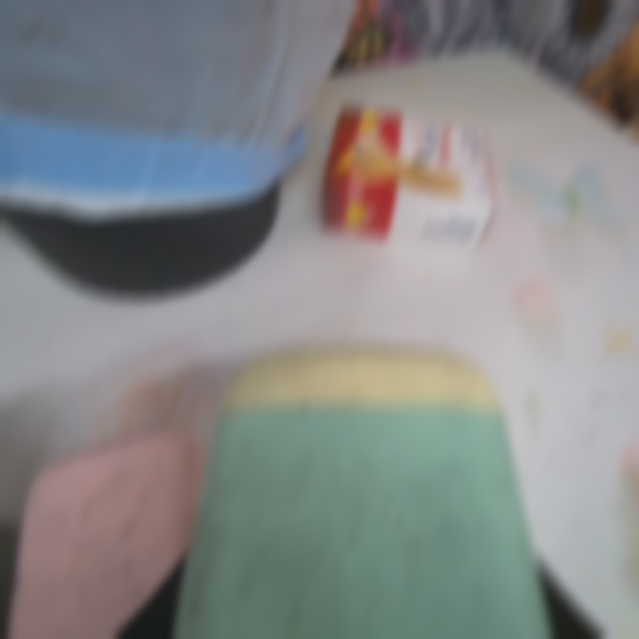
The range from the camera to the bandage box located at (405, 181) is 28.0 centimetres.
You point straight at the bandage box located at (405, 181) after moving 3.4 centimetres to the right and 4.5 centimetres up.
